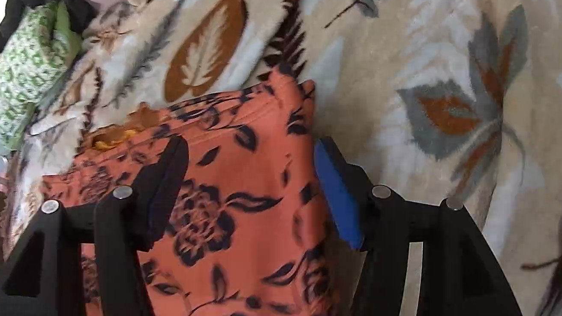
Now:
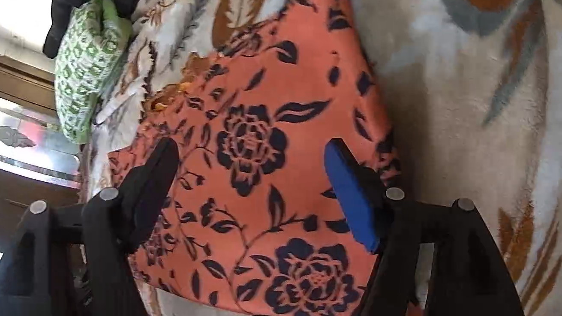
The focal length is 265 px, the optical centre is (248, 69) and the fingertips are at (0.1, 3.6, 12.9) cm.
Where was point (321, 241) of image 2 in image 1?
out of view
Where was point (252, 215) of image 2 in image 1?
[196, 285]
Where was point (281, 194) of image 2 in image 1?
[224, 273]
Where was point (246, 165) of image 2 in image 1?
[191, 238]
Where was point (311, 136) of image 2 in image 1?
[258, 228]
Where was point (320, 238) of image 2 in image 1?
[262, 315]
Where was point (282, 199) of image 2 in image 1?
[226, 277]
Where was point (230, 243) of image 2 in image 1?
[173, 305]
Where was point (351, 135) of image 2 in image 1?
[288, 237]
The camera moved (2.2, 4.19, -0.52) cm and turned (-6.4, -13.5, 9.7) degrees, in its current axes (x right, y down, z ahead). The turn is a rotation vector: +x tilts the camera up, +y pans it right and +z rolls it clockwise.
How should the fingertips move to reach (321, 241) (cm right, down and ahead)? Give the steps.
Same point in image 1: out of view, so can't triangulate
Depth ≈ 13.2 cm
Right of the camera ≈ 4.5 cm
Down from the camera ≈ 10.4 cm
Offset = (right, down, depth) - fingertips = (4.5, 10.4, 13.2) - (0.1, 3.6, 12.9) = (4.4, 6.8, 0.3) cm
If I closed now, would that point be between the fingertips? no
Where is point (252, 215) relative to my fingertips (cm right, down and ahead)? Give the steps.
Same point in image 1: (196, 285)
Lens distortion: too large to triangulate
Depth ≈ 17.9 cm
Right of the camera ≈ 0.3 cm
Down from the camera ≈ 11.0 cm
Offset = (right, down, depth) - fingertips = (0.3, 11.0, 17.9) - (0.1, 3.6, 12.9) = (0.2, 7.4, 5.0) cm
If I closed now, would that point be between the fingertips? no
